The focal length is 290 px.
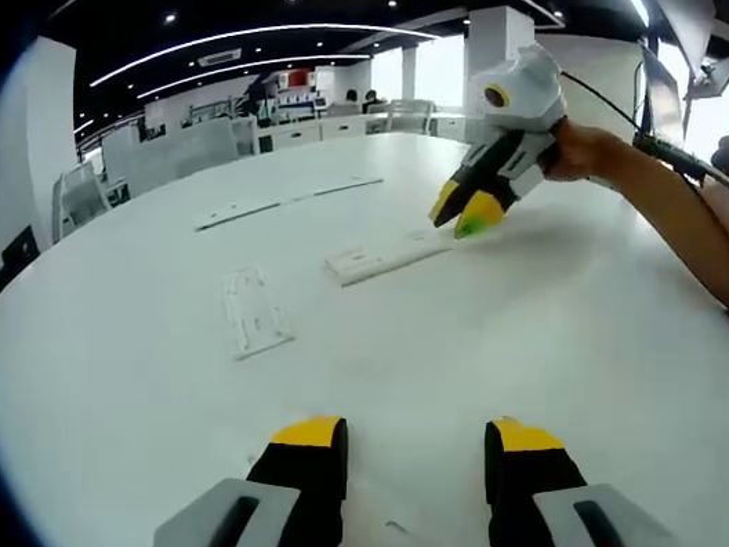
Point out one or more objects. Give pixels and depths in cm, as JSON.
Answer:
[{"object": "small pale socket holder cover", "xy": [253, 311], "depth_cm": 19.7}, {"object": "large white table", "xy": [569, 343], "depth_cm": 14.4}, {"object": "short white socket holder", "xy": [388, 257], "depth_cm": 24.2}]

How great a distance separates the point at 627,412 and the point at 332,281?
0.217 metres

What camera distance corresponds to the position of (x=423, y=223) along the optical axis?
11.79 inches

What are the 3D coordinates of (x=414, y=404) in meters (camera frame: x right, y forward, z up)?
(0.023, 0.129, -0.063)

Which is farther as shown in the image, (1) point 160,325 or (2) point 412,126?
(2) point 412,126

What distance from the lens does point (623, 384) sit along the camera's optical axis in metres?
0.109

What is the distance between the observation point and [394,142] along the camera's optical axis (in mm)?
800

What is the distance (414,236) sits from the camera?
0.272 m

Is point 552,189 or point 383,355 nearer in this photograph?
point 383,355

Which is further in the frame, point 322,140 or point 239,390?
point 322,140

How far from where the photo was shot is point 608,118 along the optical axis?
2.749m

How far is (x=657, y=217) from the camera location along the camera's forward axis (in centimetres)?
17.4

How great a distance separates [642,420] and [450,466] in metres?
0.112

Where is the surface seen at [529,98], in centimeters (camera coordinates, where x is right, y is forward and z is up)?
(13.3, 18.7, 15.3)

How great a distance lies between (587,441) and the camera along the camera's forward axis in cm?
9.1

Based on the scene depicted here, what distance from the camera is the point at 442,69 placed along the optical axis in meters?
4.272

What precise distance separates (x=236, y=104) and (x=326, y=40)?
225.5cm

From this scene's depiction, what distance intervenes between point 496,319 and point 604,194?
489 millimetres
